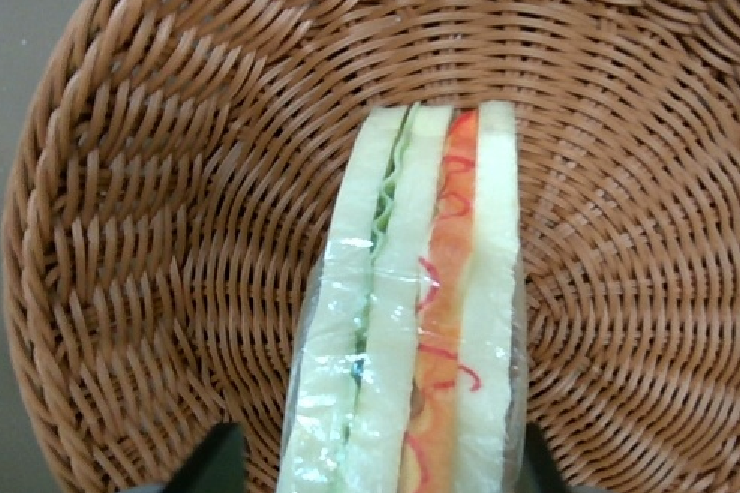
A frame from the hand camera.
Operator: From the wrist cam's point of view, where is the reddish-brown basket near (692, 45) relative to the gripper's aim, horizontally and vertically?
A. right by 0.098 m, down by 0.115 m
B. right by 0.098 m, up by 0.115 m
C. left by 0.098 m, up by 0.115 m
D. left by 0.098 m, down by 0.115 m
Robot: B
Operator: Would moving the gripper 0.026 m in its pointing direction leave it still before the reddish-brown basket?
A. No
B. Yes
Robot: B
